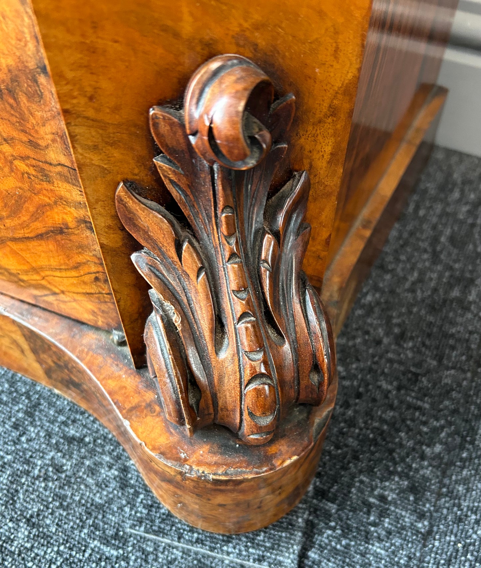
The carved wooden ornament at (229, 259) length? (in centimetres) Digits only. 17.0
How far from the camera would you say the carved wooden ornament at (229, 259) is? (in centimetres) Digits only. 36.4
